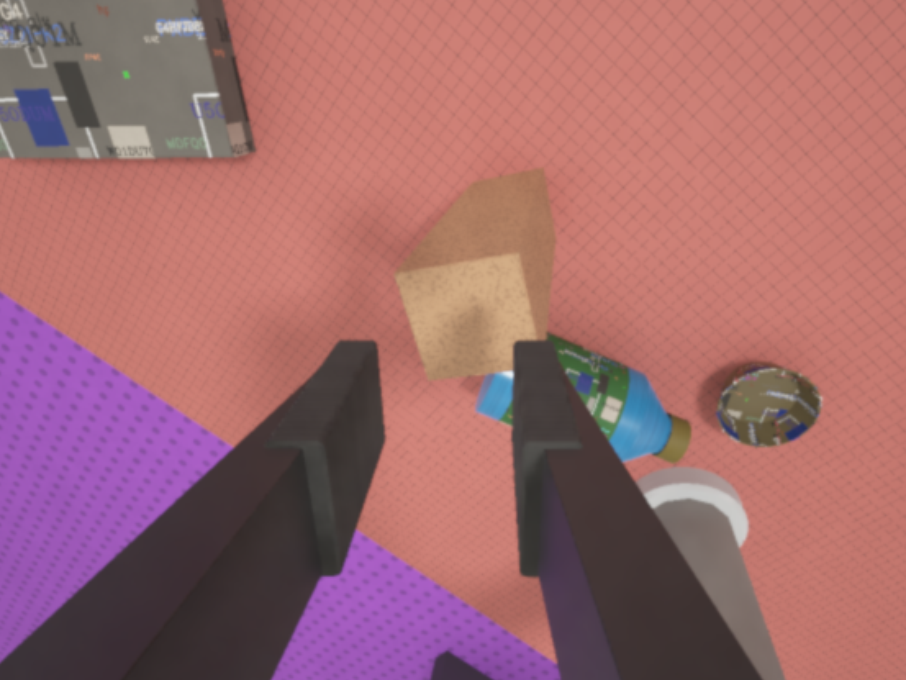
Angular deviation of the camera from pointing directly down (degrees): 32
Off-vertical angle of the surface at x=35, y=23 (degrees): 90
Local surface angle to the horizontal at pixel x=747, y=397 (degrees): 0
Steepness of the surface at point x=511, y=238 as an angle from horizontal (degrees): 90
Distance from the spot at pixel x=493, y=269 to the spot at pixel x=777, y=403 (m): 0.27
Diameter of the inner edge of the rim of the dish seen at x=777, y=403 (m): 0.06
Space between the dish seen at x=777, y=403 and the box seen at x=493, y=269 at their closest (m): 0.14
